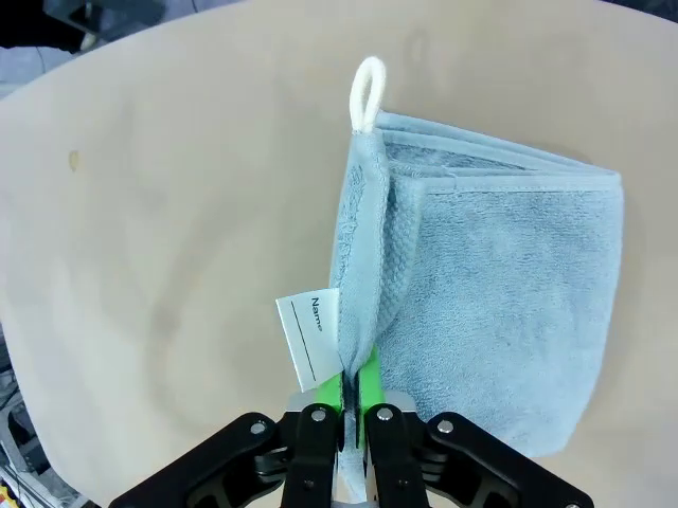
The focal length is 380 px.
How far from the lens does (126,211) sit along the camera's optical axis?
0.275 m

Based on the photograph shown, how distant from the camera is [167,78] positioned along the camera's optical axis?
24.0cm

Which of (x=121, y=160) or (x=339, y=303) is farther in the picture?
(x=121, y=160)

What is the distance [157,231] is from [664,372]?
0.384 meters

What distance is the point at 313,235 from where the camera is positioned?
0.235m

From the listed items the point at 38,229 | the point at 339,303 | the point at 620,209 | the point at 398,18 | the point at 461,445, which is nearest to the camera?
the point at 461,445

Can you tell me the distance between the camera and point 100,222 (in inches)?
11.33

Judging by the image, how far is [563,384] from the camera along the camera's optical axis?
0.174 meters

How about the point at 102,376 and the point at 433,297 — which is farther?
the point at 102,376

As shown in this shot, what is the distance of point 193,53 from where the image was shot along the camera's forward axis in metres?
0.230

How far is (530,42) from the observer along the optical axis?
0.174 meters

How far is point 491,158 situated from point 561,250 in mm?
62

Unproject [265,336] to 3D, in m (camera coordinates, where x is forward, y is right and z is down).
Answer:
(0.262, -0.053, 0.052)

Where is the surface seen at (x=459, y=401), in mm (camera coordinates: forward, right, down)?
(172, 57, 68)

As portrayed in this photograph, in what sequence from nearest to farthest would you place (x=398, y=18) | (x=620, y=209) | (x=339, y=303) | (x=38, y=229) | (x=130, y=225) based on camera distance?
(x=339, y=303)
(x=620, y=209)
(x=398, y=18)
(x=130, y=225)
(x=38, y=229)

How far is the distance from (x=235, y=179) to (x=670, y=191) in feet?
0.910

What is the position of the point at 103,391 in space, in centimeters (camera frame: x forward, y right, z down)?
(34.2, -25.6, 13.9)

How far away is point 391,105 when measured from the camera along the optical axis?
20.5cm

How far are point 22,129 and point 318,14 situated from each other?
1.170 feet

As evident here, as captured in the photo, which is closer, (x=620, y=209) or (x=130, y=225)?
(x=620, y=209)

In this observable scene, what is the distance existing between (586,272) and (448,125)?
107 mm

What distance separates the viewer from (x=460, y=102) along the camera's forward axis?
7.65 inches

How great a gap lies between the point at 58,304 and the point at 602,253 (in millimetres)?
471
